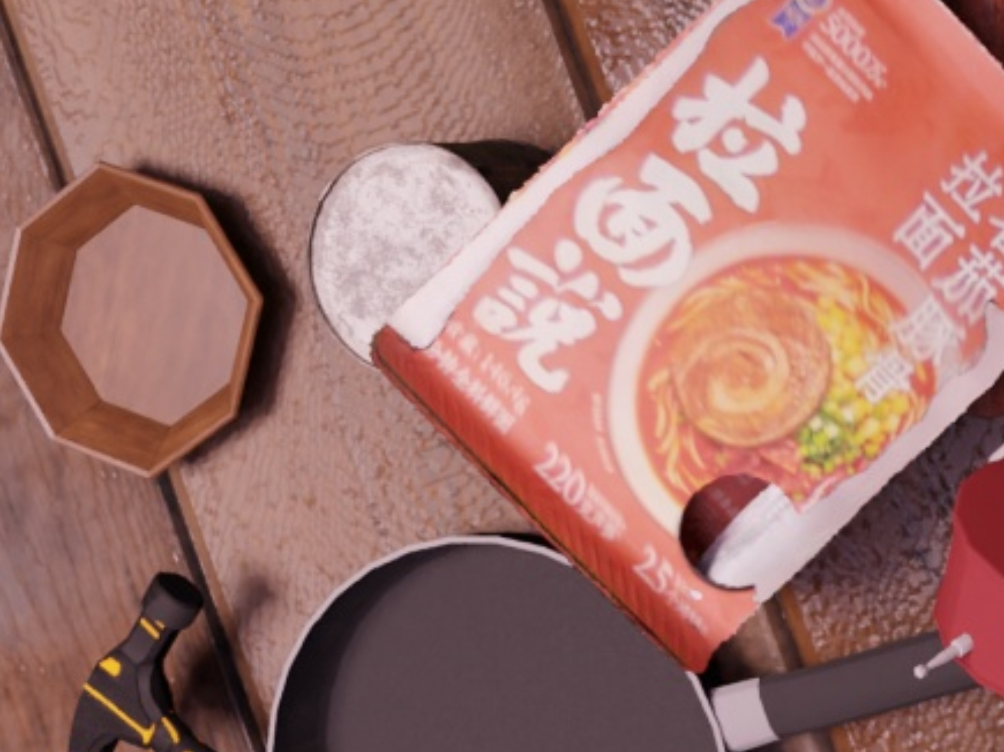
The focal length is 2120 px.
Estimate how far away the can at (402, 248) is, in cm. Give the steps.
Opposite edges: (535, 146), (352, 353)
Real span ≈ 10.8 cm
Apparent span = √((535 − 352)² + (353 − 146)²) = 276 px
Distance from the camera = focal length × real span ÷ apparent span = 2120 × 10.8 ÷ 276 = 83.0 cm
